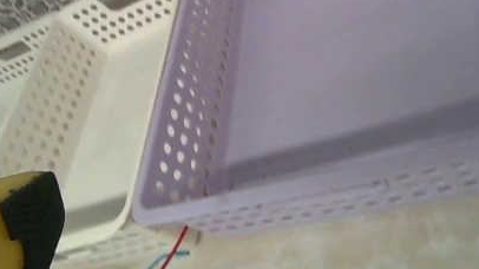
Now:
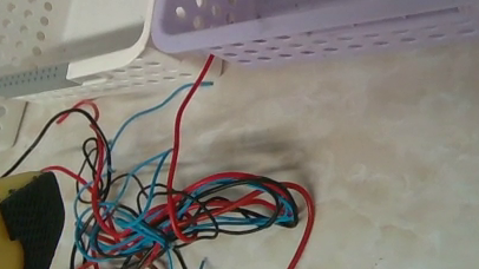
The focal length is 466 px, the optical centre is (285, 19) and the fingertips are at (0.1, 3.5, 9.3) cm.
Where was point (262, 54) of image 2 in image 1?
[229, 224]
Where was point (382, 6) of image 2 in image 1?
[328, 178]
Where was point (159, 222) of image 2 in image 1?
out of view
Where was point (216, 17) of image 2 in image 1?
[192, 189]
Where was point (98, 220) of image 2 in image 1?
out of view
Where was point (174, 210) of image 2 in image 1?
out of view
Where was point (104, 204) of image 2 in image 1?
out of view
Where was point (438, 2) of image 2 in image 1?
[370, 175]
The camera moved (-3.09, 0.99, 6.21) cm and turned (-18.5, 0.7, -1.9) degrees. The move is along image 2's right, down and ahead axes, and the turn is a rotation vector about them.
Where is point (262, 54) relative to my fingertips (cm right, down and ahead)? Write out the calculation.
Match in image 1: (229, 224)
Lens distortion: small
With the camera's turn undone = (229, 224) rotated by (18.5, -0.7, 1.9) degrees = (224, 60)
Shift in x = 224 - 262 = -38 px
Pixels from centre = 224 - 285 = -61 px
Depth = (focal length · move right - pixels from centre · move ahead) / shift = (466 · (-3.09) - (-61) · 6.21) / (-38) = (-1439.94 - (-378.81)) / (-38) = -1061.13 / (-38) = 27.9 cm
Right of the camera = (x - centre x) · depth / focal length = (262 - 285) · 27.9 / 466 = -1.4 cm
Down from the camera = (y - centre y) · depth / focal length = (54 - 19) · 27.9 / 466 = 2.1 cm
From the fingertips = (right, down, depth) - fingertips = (-1.4, 2.1, 27.9) - (0.1, 3.5, 9.3) = (-1.5, -1.4, 18.6) cm
If I closed now, would that point be between the fingertips? no
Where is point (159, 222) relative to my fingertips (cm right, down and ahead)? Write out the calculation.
Match in image 1: out of view, so can't triangulate
Depth ≈ 28.0 cm
Right of the camera ≈ -7.7 cm
Down from the camera ≈ 12.3 cm
From the fingertips = (right, down, depth) - fingertips = (-7.7, 12.3, 28.0) - (0.1, 3.5, 9.3) = (-7.8, 8.8, 18.7) cm
If I closed now, would that point be between the fingertips? no
